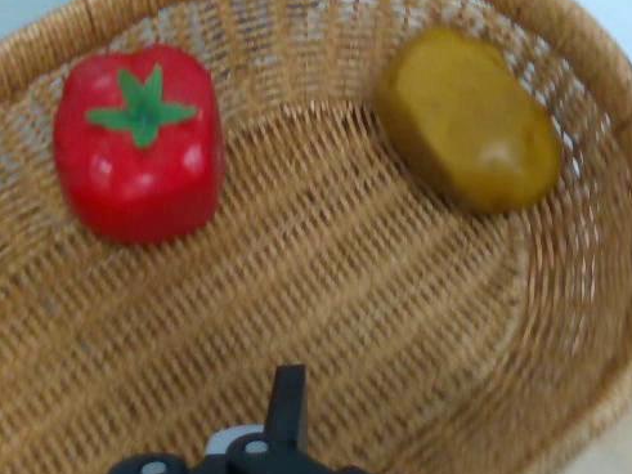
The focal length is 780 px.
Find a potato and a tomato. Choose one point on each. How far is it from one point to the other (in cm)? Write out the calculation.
Potato: at (473, 120), depth ≈ 32.8 cm
Tomato: at (139, 142), depth ≈ 30.4 cm
Offset in the image plane ≈ 13.4 cm
Depth offset = 32.8 − 30.4 = 2.4 cm
Straight-line distance = √(offset in the image plane² + depth offset²) = √(13.4² + 2.4²) = 13.6 cm
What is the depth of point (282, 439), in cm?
14.2
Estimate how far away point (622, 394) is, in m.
0.259
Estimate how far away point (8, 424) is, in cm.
32.1
